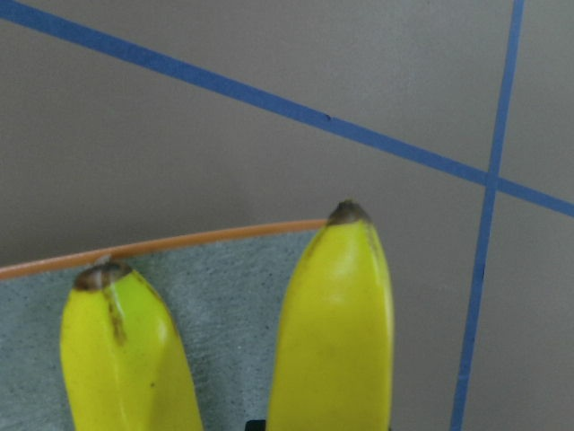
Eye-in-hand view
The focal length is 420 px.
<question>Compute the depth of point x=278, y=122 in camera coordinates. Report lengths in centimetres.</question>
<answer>24.0 centimetres</answer>
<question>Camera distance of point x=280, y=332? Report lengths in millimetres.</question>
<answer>119 millimetres</answer>
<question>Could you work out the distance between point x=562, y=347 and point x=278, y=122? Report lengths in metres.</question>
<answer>0.283 metres</answer>
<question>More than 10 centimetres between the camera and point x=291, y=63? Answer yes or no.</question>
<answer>yes</answer>
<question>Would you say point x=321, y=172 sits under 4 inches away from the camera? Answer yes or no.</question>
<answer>no</answer>
